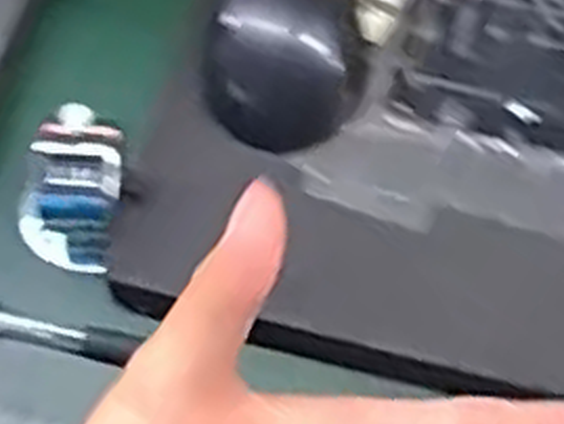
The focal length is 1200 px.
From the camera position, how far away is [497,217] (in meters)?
0.458

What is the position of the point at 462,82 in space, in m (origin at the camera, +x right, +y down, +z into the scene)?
(0.073, -0.052, 0.491)

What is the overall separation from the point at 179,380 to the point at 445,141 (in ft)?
0.648

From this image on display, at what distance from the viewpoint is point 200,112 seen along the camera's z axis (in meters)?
0.481

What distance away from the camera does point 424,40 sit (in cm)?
49.5

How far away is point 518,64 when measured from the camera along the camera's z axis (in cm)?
49.5

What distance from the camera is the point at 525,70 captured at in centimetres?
49.4

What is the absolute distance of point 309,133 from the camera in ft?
1.569

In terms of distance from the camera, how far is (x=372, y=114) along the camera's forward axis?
1.583 feet

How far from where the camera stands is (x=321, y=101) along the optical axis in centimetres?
47.7

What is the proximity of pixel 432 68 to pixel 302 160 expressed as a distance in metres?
0.066

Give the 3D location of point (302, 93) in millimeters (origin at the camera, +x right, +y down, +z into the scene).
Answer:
(8, -47, 476)

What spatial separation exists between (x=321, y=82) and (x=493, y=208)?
0.272 feet

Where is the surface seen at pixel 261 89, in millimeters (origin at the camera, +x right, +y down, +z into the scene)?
(-8, -48, 478)

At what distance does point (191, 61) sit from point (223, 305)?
190mm

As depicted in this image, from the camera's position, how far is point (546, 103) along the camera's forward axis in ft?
1.597

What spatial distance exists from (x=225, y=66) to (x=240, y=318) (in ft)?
0.594

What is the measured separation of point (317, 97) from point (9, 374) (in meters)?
0.164
